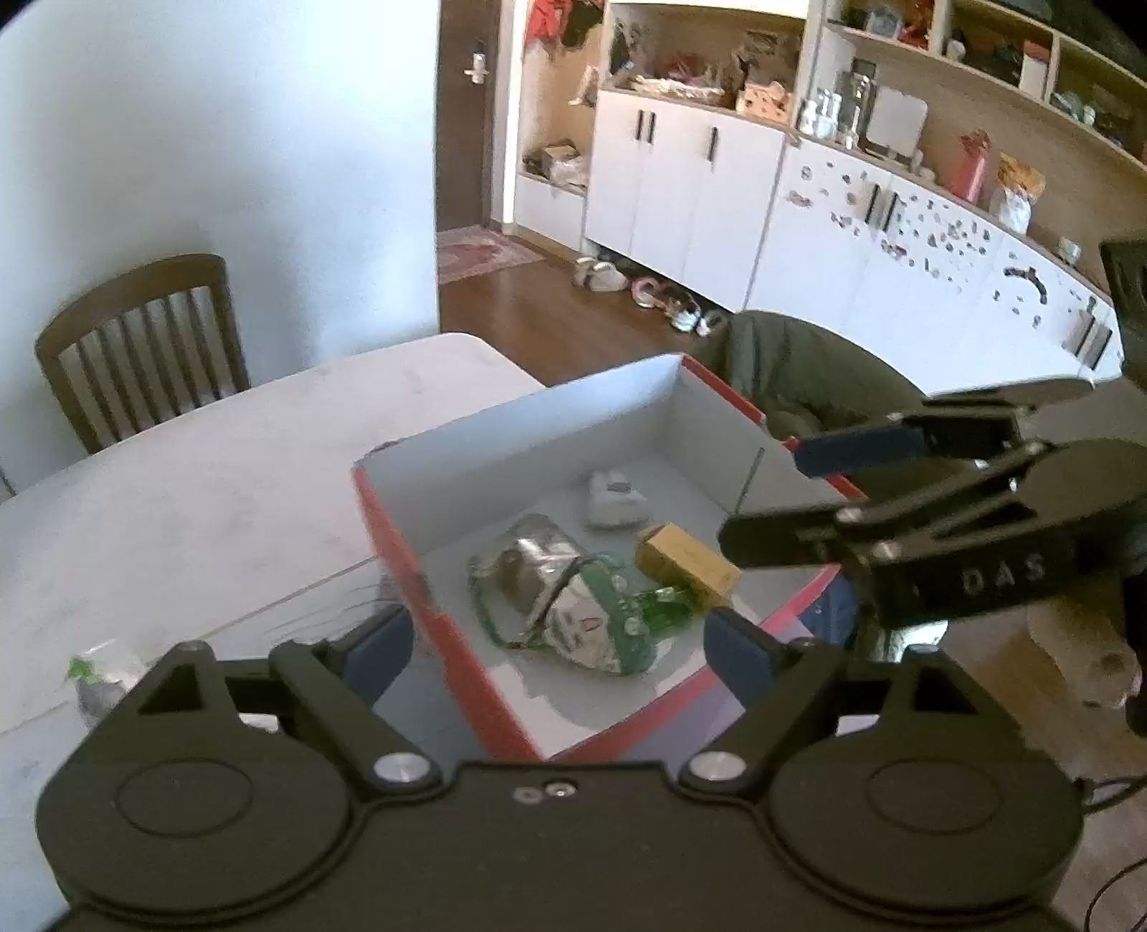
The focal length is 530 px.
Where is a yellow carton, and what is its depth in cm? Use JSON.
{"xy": [689, 563], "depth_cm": 33.0}
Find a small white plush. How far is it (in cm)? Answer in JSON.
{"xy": [617, 499], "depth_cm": 37.6}
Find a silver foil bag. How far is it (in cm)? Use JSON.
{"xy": [531, 567], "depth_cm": 30.9}
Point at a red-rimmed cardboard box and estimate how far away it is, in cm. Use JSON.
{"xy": [402, 560], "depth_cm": 24.6}
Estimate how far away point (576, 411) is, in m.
0.359
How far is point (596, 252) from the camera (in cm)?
221.7
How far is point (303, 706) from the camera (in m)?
0.070
